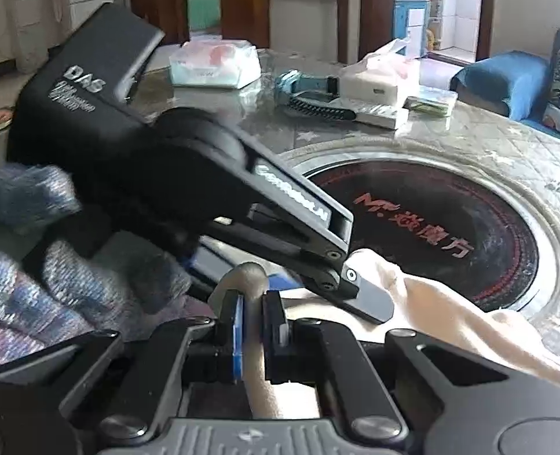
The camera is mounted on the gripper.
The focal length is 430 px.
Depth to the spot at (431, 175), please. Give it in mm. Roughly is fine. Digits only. 426
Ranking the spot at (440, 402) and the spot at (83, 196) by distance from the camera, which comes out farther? spot at (83, 196)
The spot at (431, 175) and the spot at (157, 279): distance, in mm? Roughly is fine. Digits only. 344
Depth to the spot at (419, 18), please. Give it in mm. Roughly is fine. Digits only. 3168
